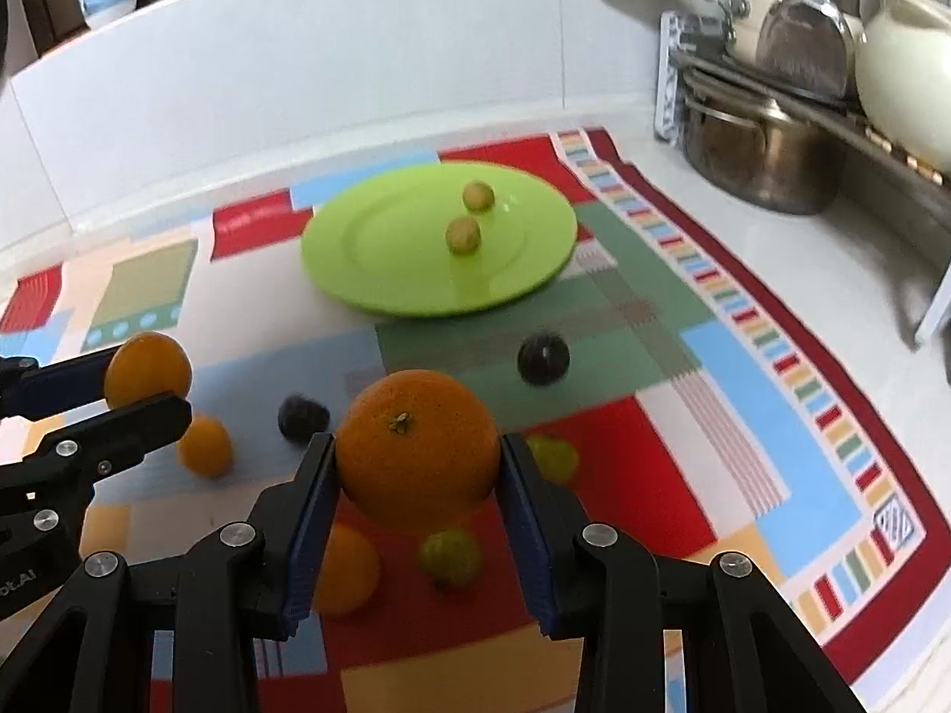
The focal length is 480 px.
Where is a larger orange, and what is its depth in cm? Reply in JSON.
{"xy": [416, 439], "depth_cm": 10.1}
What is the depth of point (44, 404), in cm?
12.8
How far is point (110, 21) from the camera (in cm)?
32.3
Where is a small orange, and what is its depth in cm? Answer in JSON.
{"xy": [348, 578], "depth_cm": 16.5}
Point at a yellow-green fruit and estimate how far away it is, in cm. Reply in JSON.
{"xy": [450, 557], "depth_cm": 17.4}
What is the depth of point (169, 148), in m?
0.419
